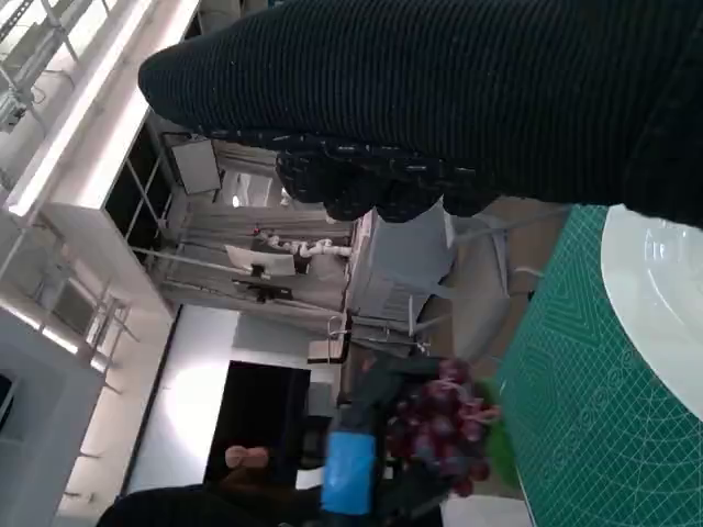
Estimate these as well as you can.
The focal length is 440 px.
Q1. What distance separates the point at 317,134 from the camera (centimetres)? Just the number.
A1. 8.3

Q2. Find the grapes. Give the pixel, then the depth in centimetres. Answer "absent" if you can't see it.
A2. 439,422, 27.7cm

